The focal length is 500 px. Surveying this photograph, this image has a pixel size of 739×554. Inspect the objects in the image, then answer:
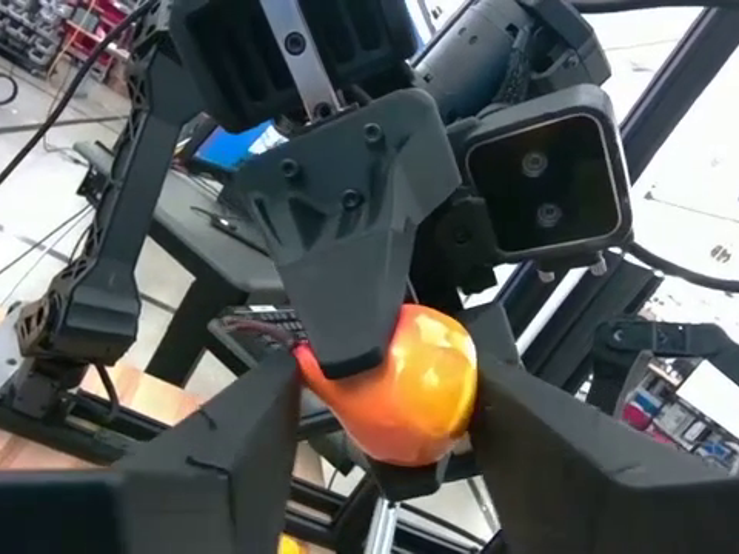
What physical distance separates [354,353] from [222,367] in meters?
0.73

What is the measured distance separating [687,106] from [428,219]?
0.41 m

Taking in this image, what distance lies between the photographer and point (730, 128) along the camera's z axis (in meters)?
3.42

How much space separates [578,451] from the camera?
0.216 feet

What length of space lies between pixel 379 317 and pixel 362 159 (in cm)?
5.6

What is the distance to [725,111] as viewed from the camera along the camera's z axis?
11.203 ft

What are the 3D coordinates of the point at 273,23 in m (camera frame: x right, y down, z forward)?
(-0.027, -0.070, 0.136)

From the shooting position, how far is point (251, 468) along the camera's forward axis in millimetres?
66

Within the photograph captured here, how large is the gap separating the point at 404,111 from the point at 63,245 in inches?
116.60

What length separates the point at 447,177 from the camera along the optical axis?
13.8cm

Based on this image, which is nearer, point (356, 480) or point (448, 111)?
point (448, 111)

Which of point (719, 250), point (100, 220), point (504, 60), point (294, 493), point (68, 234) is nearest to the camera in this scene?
point (504, 60)

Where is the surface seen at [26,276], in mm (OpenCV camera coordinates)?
(-1570, -4, 2165)

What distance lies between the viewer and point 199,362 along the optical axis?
0.80 meters

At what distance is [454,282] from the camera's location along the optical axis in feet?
0.59

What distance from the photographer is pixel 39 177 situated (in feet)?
10.15

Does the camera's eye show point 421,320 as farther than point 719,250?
No

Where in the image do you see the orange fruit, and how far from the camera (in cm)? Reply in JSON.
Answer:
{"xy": [433, 391], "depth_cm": 9.1}
